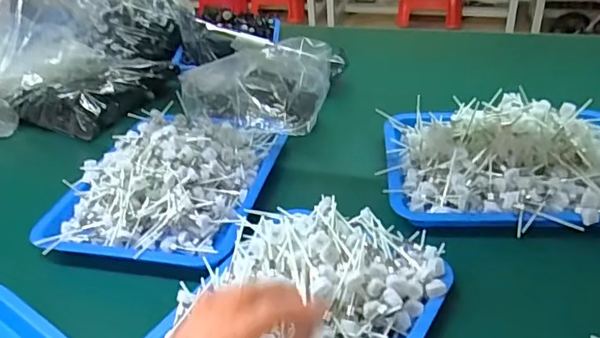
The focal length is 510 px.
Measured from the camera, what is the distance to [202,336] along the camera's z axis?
10.76 inches

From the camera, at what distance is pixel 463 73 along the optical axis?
141.5 cm

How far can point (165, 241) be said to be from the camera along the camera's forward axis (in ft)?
2.047

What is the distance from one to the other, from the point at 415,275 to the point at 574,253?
0.185 metres

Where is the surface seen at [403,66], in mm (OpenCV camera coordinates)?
(297, -295, 1458)

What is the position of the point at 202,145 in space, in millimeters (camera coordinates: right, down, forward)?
(-137, -33, 719)

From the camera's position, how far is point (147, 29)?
1.148m

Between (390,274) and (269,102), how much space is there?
17.16 inches

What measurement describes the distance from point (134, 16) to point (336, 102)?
53.7 cm

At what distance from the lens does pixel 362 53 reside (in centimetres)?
146.6

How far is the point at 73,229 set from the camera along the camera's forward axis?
63.8 centimetres

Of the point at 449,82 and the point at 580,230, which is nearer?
the point at 580,230

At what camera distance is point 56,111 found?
92.1 cm

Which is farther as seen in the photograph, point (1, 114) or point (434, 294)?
point (1, 114)

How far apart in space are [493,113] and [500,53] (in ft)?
2.492

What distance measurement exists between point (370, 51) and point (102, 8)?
28.23 inches

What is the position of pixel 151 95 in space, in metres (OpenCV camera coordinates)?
(-0.294, -0.145, 1.003)

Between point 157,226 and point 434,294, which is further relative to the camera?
point 157,226

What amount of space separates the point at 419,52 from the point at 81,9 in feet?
2.939

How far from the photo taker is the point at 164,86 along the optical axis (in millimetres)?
1012

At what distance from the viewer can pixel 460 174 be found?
2.071ft

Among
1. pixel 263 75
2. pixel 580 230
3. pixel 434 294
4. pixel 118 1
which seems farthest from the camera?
pixel 118 1

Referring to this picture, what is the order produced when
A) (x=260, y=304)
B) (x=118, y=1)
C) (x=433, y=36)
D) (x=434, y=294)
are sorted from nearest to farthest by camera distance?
1. (x=260, y=304)
2. (x=434, y=294)
3. (x=118, y=1)
4. (x=433, y=36)
